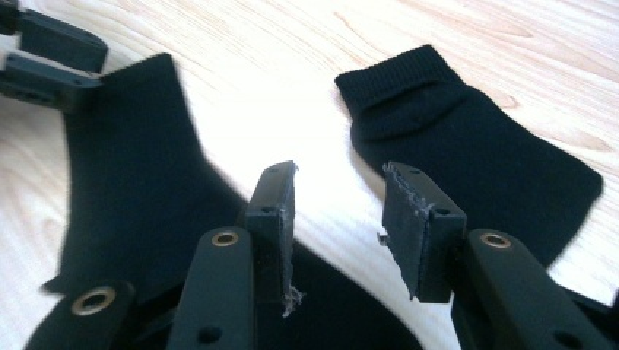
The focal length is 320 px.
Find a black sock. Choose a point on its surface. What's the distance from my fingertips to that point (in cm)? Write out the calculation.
Where the fingertips would meet: at (333, 199), depth ≈ 11.2 cm
Black sock: at (431, 126), depth ≈ 16.9 cm
Ahead = object depth - fingertip depth = 16.9 - 11.2 = 5.7 cm
Right of the fingertips ≈ 5.7 cm
Down from the fingertips ≈ -3.5 cm
Total distance = √(ahead² + right² + down²) = √(5.7² + 5.7² + (-3.5)²) = 8.8 cm
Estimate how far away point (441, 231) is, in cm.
7.4
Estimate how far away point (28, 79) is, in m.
0.153
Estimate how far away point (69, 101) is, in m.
0.167
